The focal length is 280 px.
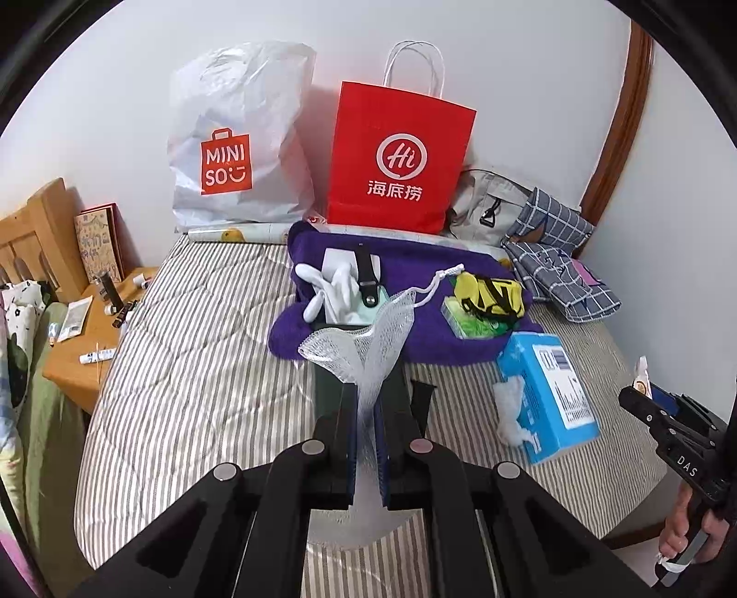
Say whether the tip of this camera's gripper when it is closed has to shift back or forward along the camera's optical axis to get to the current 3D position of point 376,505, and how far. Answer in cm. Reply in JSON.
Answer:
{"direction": "back", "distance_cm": 2.7}

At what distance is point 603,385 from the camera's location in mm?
357

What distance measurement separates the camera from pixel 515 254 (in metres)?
0.47

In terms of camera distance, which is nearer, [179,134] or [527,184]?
[179,134]

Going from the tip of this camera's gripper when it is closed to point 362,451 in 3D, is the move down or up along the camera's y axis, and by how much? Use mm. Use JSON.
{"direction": "down", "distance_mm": 23}

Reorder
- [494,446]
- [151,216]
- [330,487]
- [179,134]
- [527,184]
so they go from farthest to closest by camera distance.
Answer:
[151,216] > [527,184] > [179,134] > [494,446] > [330,487]

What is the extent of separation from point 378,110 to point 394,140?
0.06 meters

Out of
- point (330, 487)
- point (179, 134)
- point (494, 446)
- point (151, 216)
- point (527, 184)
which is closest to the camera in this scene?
point (330, 487)

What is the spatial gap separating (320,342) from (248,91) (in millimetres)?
390

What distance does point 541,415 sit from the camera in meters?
0.25

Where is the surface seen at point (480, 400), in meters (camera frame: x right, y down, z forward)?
(0.140, 0.098, 0.311)

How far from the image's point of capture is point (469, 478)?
2.51 inches

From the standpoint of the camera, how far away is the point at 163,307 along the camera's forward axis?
320 mm

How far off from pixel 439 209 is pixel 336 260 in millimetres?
245

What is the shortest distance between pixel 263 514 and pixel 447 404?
28.3 centimetres

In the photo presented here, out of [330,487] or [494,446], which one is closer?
[330,487]

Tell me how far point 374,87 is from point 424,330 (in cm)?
37.4

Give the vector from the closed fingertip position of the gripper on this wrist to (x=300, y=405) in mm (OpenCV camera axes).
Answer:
(-65, 52, 144)

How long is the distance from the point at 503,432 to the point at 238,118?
0.53 meters

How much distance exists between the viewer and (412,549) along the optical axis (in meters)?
0.19

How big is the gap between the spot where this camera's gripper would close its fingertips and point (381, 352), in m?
0.02

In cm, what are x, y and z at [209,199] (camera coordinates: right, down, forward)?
(-24.4, -19.1, 37.1)

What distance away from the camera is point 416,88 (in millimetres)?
404

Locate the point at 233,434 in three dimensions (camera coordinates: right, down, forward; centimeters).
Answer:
(-12.6, 11.1, 23.7)

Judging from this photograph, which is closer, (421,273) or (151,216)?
(421,273)

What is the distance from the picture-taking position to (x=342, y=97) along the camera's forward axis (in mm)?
333

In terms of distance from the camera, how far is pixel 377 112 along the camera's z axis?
13.96 inches
